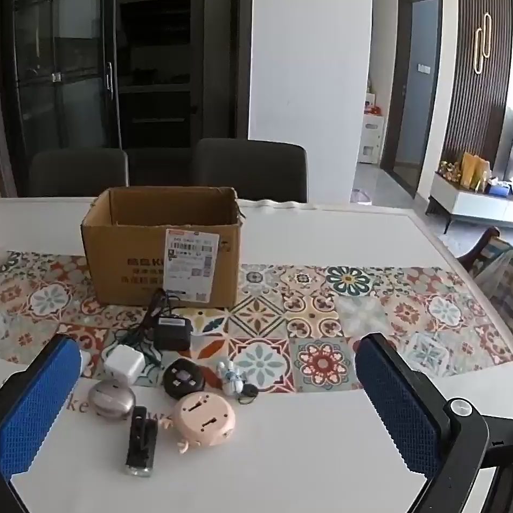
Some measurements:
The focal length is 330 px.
Which direction, right or left in the image, do you nudge the white charger to move it farther from the toy? Return JSON.

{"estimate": "left"}

Claim one: the toy is longer than the box @ (124, 228). Claim two: the toy is shorter than the box @ (124, 228). Which one can be rejected, claim one or claim two? Return JSON.

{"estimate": "claim one"}

If the toy were pushed toward the right edge of the photo, would it get horizontally farther from the white charger? Return JSON.

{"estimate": "yes"}

